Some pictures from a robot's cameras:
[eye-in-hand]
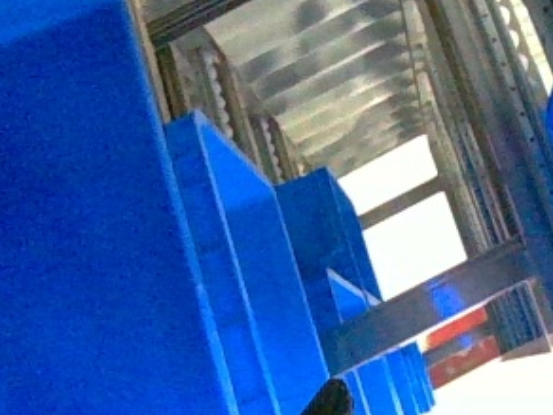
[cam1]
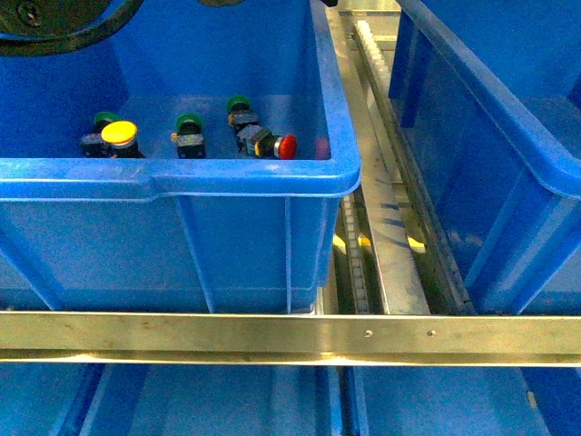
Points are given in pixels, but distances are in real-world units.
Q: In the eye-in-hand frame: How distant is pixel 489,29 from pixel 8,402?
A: Roughly 78.9cm.
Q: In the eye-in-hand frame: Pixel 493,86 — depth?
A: Somewhere near 108.3cm.
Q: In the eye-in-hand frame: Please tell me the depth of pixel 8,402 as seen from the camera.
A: The depth is 57.0cm.
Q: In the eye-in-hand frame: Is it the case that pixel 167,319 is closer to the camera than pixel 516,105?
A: yes
